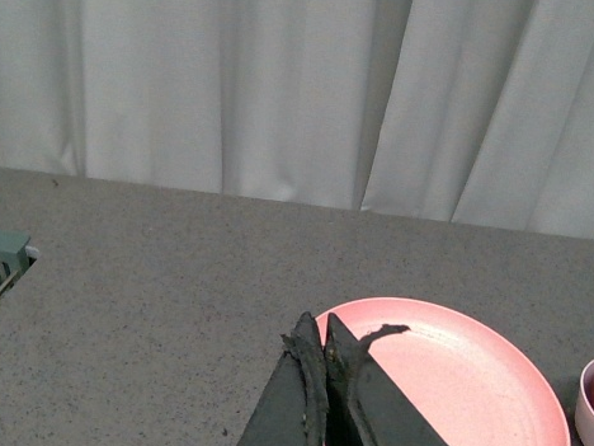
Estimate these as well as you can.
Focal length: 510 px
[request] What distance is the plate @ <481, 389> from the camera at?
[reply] 45.8 centimeters
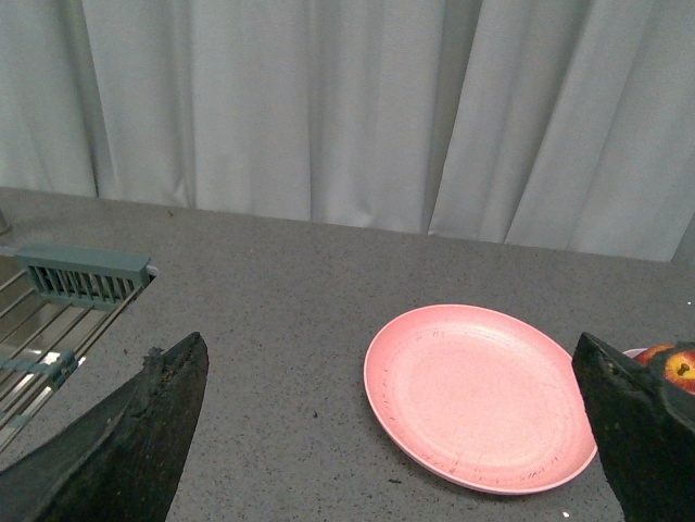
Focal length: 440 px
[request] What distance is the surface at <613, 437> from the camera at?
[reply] 8.6 centimeters
